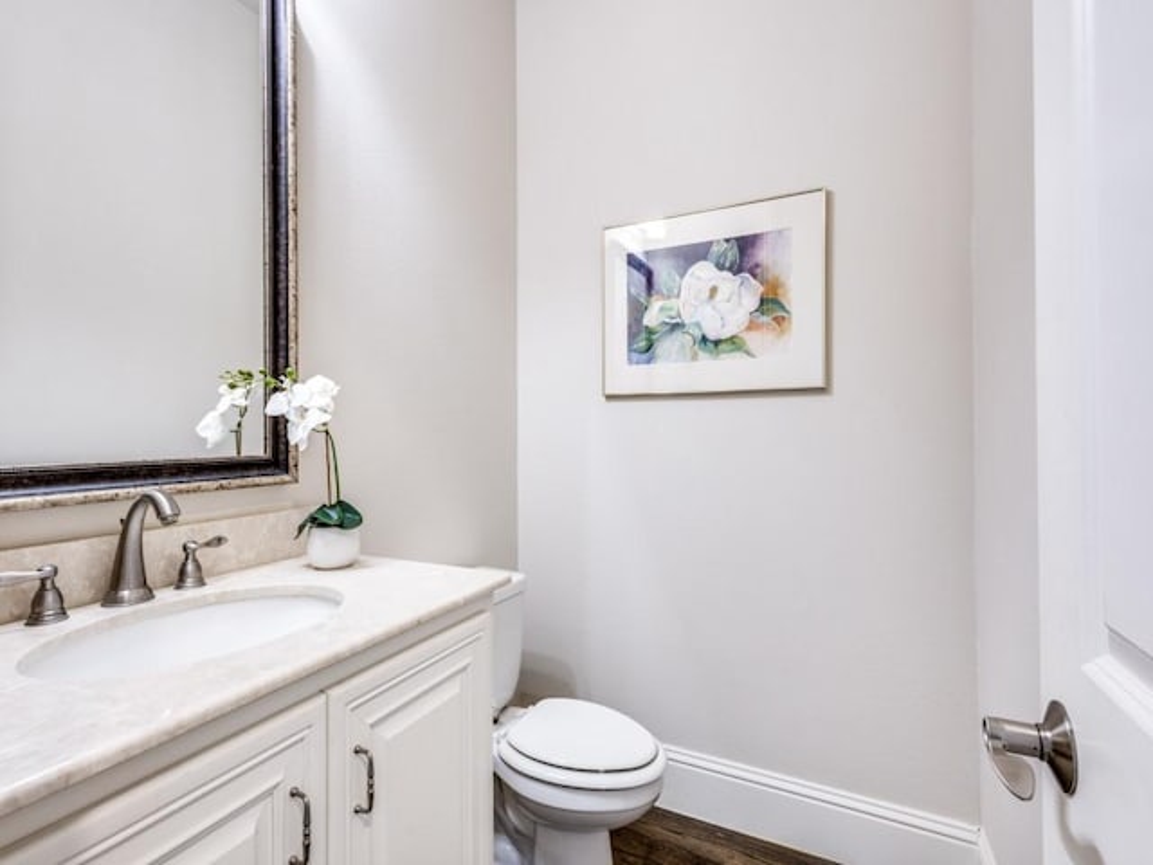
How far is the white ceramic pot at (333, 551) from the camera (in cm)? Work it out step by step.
Opposite edges: (305, 548), (360, 548)
Actual span: about 11.3 cm
Apparent span = 360 - 305 = 55 px
Focal length: about 570 px
Depth = focal length * actual span / apparent span = 570 * 11.3 / 55 = 117.1 cm
